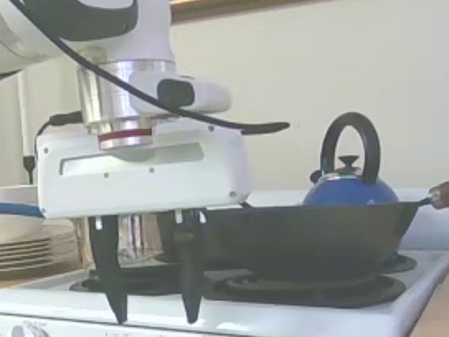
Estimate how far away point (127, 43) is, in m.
0.529
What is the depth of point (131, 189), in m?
0.567
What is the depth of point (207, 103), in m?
0.518
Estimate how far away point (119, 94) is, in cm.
53.4
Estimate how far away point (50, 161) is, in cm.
59.6
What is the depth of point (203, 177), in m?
0.539
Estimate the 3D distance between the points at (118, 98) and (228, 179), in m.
0.112
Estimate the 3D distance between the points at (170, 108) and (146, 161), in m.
0.056
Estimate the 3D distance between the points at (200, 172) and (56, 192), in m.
0.143
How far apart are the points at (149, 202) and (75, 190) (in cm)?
7.5
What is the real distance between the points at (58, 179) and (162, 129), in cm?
11.9
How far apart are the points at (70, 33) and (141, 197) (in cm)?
15.2
